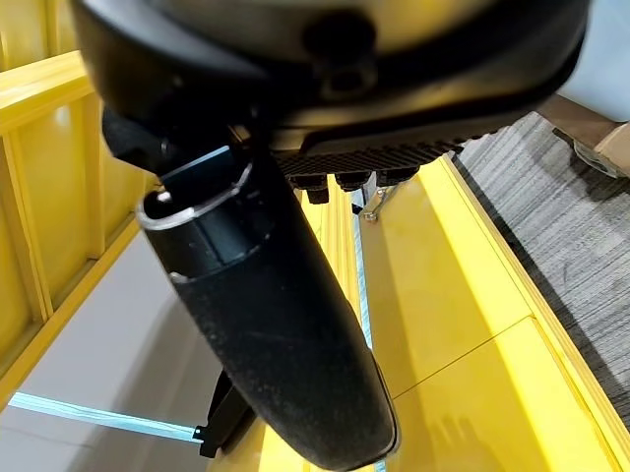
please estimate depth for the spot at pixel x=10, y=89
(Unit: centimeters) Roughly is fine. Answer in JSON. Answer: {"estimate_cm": 29}
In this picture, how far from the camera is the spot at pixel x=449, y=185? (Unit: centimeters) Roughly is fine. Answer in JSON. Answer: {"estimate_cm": 83}
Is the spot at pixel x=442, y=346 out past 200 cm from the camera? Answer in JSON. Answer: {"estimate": false}
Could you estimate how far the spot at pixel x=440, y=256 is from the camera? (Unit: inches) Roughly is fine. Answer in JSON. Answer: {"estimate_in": 30}
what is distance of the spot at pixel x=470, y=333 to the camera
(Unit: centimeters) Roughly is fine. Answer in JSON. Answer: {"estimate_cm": 60}
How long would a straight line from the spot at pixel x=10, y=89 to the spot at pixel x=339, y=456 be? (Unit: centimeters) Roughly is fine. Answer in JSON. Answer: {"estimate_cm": 43}
